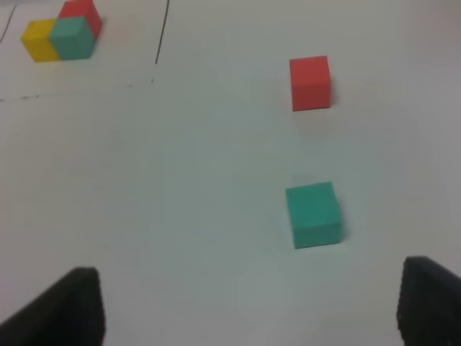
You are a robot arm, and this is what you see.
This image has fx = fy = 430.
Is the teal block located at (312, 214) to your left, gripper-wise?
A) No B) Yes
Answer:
A)
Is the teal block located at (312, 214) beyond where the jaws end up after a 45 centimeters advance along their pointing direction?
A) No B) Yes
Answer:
A)
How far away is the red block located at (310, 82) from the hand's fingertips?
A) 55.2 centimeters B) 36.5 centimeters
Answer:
B)
